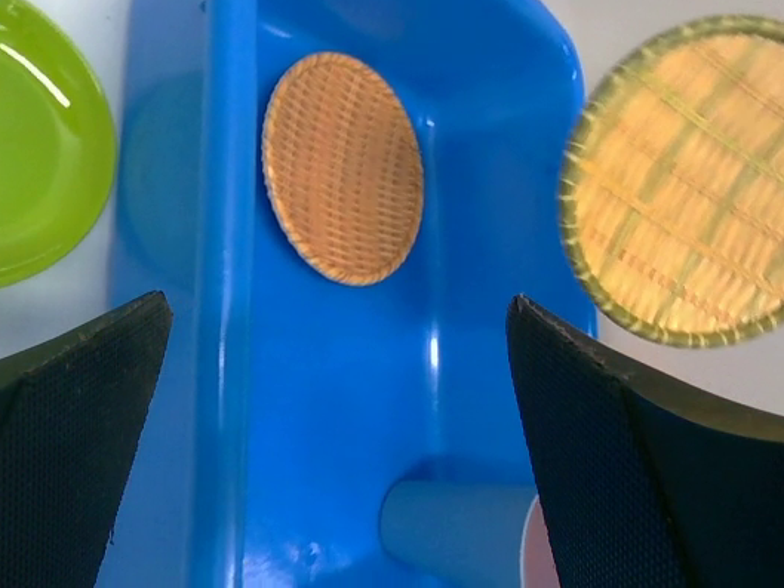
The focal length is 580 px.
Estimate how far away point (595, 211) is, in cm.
30.7
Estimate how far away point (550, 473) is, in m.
0.112
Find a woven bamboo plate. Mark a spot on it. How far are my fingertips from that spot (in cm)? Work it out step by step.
Where the fingertips would meet: pixel (333, 303), depth ≈ 14.9 cm
Woven bamboo plate: pixel (698, 172), depth ≈ 31.0 cm
Forward = object depth - fingertip depth = 31.0 - 14.9 = 16.1 cm
Right of the fingertips ≈ 18.9 cm
Down from the fingertips ≈ -5.2 cm
Total distance = √(forward² + right² + down²) = √(16.1² + 18.9² + (-5.2)²) = 25.4 cm
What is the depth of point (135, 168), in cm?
29.8
